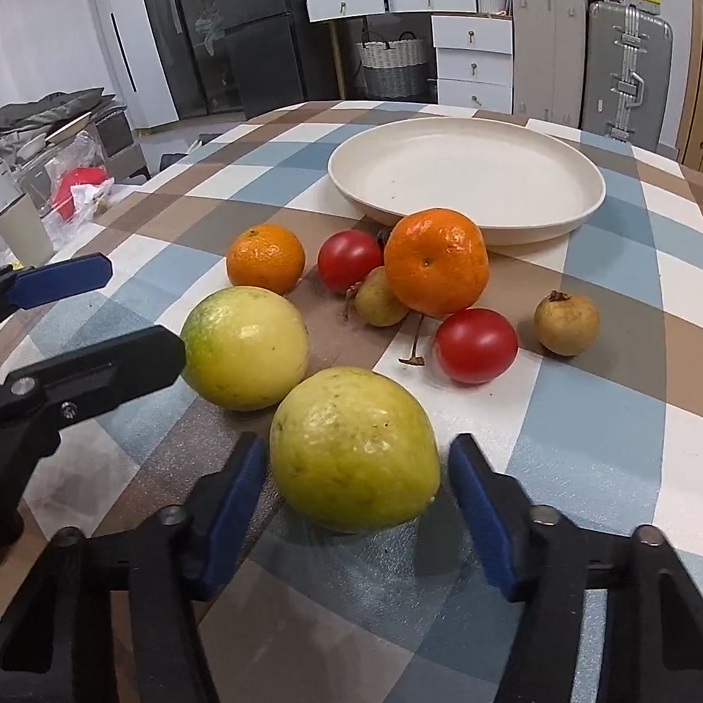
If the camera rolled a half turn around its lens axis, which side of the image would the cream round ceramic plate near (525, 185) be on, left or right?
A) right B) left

B

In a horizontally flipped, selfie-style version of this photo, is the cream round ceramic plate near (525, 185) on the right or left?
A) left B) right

A

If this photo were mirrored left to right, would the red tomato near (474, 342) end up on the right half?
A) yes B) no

B

